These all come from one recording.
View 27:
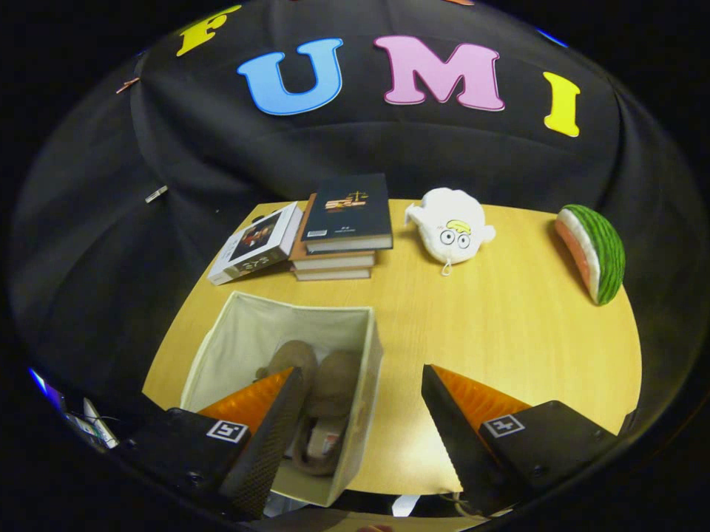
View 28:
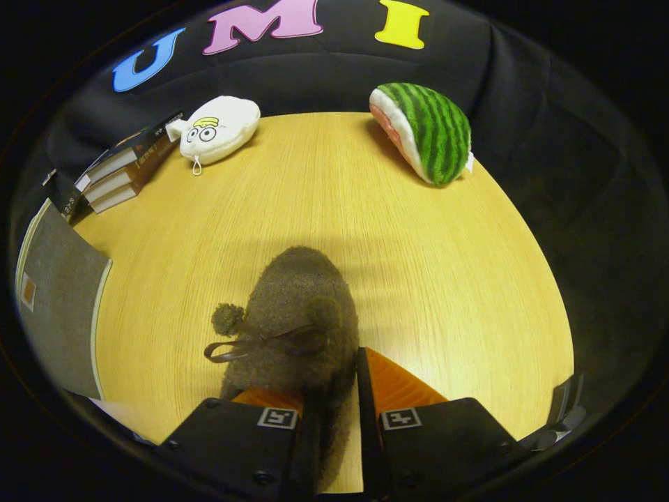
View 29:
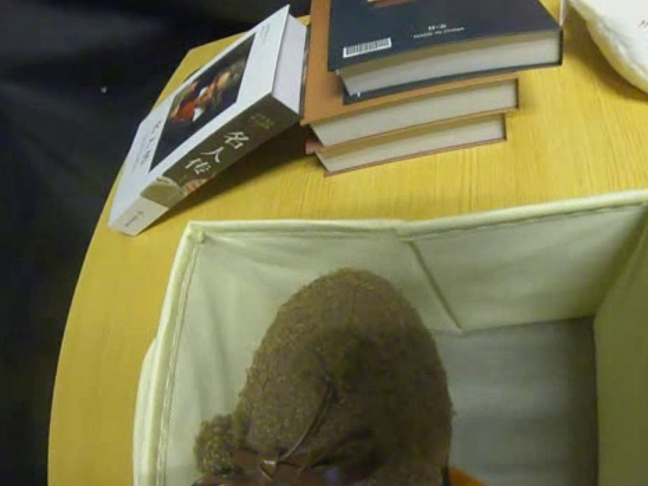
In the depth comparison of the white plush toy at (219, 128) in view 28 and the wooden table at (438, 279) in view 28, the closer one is the wooden table.
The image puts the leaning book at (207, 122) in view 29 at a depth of 375 millimeters.
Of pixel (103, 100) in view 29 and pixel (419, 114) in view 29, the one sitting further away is pixel (103, 100) in view 29.
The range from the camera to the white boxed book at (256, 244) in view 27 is 496 millimeters.
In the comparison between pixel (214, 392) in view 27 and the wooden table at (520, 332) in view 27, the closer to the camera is pixel (214, 392) in view 27.
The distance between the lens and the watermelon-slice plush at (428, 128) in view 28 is 246 millimeters.
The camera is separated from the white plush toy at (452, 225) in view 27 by 446 millimeters.
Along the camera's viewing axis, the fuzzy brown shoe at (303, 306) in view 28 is 136 millimeters out.
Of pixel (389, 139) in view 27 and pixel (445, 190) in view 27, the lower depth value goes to pixel (445, 190) in view 27.
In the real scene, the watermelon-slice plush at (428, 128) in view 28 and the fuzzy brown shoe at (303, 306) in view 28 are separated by 289 millimeters, point to point.
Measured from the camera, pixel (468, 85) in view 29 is 301 millimeters away.
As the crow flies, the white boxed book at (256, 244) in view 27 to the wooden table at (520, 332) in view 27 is 567 millimeters.
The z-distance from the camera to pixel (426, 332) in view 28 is 177 millimeters.
